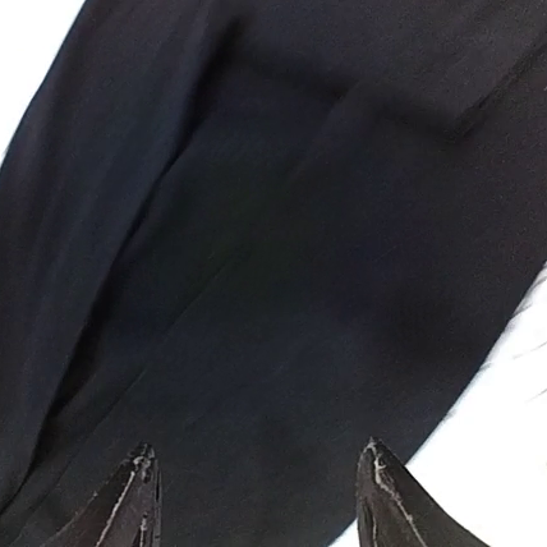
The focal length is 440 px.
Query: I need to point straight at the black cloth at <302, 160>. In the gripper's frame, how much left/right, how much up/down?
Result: 20 mm to the right, 41 mm up
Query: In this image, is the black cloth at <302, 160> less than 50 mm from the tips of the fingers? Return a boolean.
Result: False
